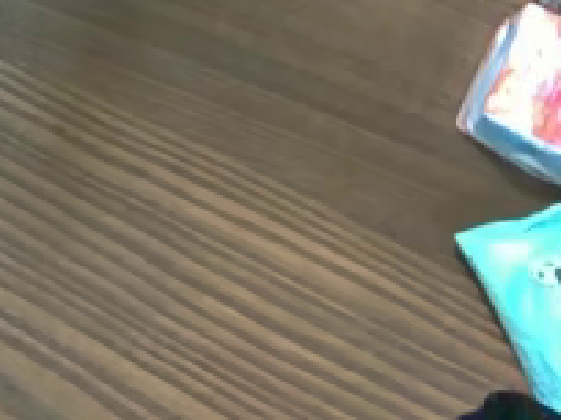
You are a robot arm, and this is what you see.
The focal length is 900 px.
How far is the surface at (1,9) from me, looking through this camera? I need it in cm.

35.9

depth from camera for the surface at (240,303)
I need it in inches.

14.5

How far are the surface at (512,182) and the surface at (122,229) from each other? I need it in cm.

16.3

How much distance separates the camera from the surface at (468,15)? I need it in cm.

41.1

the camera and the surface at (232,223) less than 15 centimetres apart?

No.

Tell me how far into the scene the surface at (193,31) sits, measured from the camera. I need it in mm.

379

